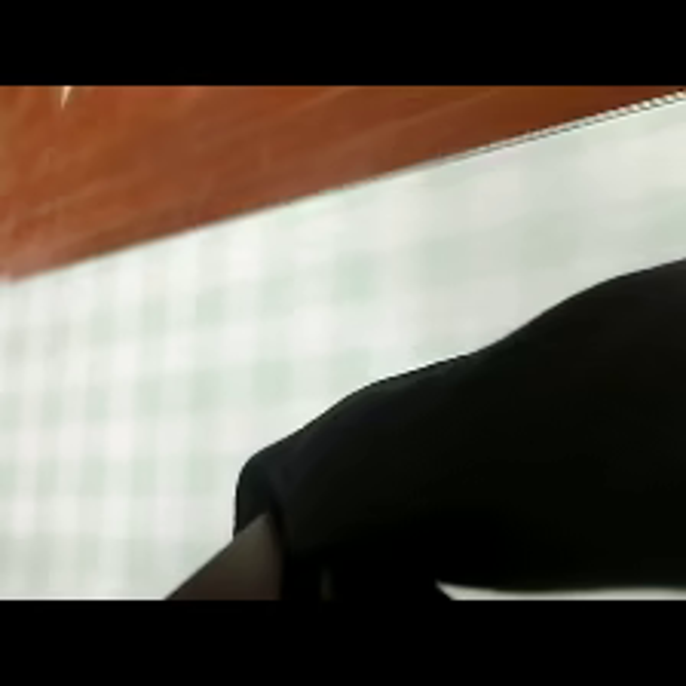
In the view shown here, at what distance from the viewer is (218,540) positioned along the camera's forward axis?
0.58 metres

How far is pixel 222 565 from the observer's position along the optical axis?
0.497 feet
